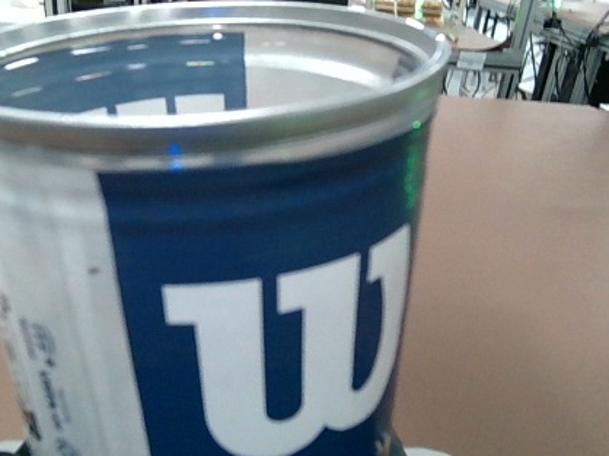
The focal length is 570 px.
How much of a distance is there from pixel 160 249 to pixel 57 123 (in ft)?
0.06

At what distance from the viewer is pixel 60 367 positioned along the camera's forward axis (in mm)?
71

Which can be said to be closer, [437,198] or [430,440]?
[430,440]

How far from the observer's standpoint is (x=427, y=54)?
93mm

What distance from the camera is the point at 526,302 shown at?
0.51 metres

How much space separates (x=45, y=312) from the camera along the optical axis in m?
0.07

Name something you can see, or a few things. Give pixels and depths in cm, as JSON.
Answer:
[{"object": "open Wilson can", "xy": [211, 296], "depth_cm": 6.4}]

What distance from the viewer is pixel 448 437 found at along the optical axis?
0.36 meters

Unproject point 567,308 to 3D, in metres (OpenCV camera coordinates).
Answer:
(0.229, 0.070, 0.512)

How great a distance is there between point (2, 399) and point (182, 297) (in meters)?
0.35

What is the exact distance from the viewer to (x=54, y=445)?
0.264 feet

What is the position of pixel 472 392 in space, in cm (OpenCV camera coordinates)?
(11.6, 11.4, 40.4)

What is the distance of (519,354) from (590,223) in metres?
0.30

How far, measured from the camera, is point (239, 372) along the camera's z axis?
2.74 inches

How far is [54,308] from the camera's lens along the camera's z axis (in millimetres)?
66

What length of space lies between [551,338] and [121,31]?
17.55 inches

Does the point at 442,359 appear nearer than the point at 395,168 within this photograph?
No
